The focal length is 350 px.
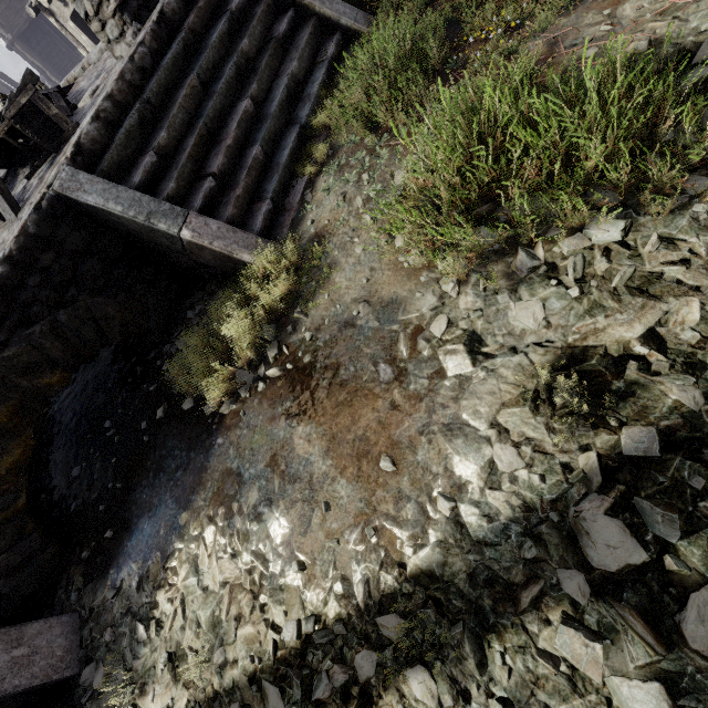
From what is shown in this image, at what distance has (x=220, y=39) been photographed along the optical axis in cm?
425

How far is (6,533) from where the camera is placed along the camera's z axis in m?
3.26

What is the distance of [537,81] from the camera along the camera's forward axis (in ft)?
9.47

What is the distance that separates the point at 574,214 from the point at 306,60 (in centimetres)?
415

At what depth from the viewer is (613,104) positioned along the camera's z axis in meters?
2.02

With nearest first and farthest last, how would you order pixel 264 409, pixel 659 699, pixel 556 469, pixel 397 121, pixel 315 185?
pixel 659 699 < pixel 556 469 < pixel 264 409 < pixel 397 121 < pixel 315 185

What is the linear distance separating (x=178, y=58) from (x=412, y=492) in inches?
207

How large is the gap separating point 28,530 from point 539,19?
6.60m

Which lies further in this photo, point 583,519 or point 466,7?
point 466,7

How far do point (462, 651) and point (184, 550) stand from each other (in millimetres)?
2271

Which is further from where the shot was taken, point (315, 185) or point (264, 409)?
point (315, 185)

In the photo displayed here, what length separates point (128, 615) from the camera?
9.70ft

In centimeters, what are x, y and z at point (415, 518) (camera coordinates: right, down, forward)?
(36, 98, 210)

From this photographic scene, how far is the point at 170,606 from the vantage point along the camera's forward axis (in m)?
2.77

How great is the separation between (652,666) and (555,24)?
4457mm

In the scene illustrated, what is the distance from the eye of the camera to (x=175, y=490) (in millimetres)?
3250

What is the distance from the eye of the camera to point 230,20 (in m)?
4.34

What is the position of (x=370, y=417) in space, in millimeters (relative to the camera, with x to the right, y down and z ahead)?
(114, 452, 2516)

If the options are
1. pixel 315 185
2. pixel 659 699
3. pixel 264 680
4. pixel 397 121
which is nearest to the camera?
pixel 659 699

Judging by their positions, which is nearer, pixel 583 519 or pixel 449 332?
pixel 583 519

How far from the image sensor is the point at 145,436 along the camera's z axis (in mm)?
3771

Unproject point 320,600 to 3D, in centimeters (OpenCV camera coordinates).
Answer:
(-21, 153, 220)

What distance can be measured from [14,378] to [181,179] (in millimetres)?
2489
